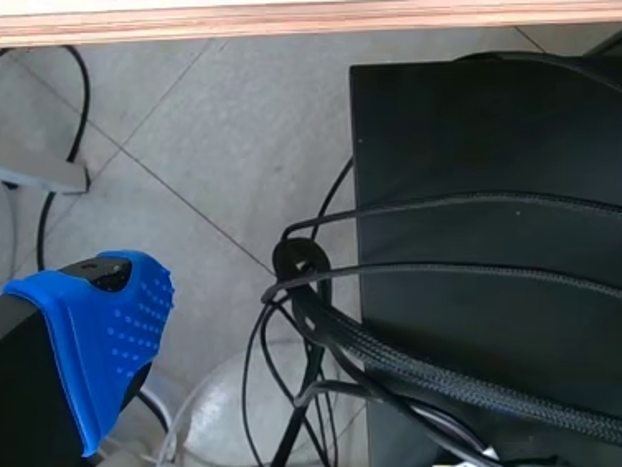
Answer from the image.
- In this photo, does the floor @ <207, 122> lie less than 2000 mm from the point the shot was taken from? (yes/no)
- yes
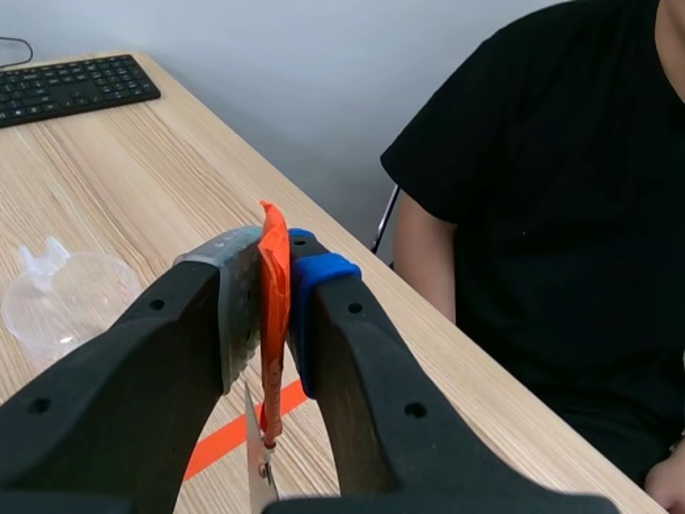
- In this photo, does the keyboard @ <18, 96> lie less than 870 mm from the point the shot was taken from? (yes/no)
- yes
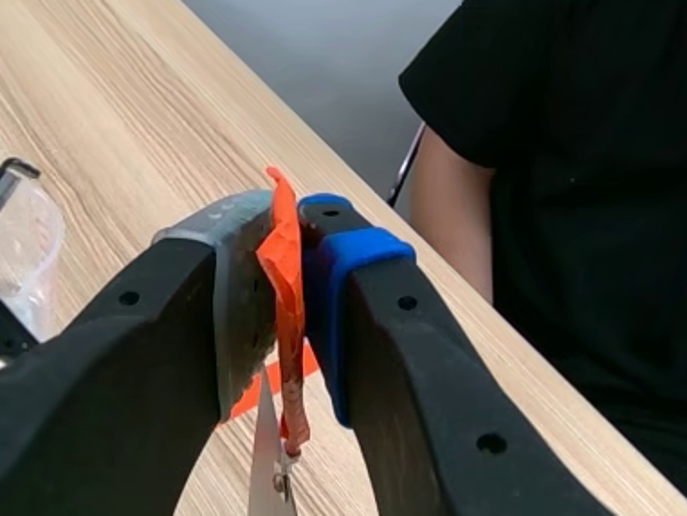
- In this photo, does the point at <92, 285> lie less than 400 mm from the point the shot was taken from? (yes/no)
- no
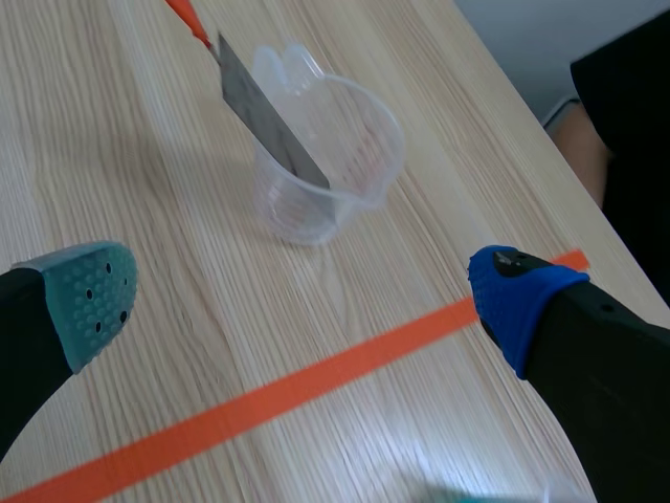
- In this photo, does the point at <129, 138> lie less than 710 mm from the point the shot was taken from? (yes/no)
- yes
